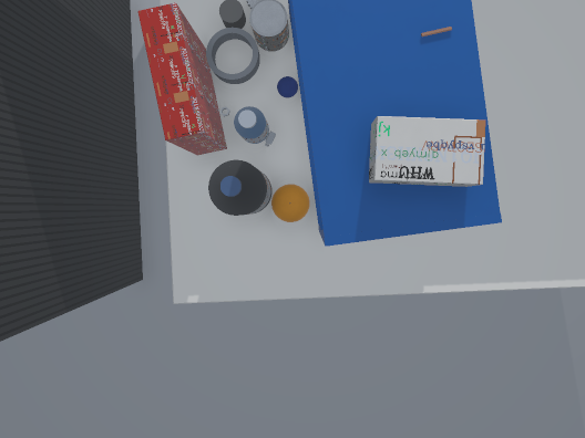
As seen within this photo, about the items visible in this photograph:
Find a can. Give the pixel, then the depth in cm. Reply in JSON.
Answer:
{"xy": [269, 24], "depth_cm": 118.1}

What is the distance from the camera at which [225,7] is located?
1243 mm

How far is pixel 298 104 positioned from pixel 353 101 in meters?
0.513

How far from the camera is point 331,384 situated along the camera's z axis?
1.939 m

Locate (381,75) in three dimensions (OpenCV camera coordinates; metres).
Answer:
(0.105, -0.168, 0.799)

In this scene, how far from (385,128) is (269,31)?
528 mm

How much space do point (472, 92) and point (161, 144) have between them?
1285 mm

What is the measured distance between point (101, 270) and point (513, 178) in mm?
920

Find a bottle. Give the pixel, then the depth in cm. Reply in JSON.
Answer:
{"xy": [252, 125], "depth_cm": 115.1}

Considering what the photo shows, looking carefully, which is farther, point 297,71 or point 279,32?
point 297,71

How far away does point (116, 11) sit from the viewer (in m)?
1.791

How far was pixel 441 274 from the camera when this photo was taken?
4.272 ft

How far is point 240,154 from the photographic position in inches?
51.48

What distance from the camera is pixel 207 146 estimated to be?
1203 mm

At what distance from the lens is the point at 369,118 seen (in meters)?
0.800

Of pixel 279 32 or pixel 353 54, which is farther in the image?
pixel 279 32

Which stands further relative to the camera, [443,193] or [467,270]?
[467,270]

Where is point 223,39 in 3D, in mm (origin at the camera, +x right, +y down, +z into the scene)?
(-130, -339, 1282)

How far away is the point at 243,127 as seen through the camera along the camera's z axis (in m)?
1.173
